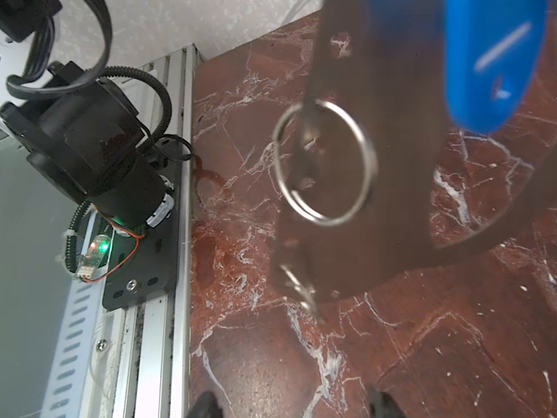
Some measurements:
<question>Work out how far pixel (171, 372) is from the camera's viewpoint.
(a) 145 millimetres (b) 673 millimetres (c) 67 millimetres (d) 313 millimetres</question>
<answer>d</answer>
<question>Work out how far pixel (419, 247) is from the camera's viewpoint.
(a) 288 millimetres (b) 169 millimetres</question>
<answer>a</answer>
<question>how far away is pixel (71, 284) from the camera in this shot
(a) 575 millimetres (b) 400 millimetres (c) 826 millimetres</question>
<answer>b</answer>
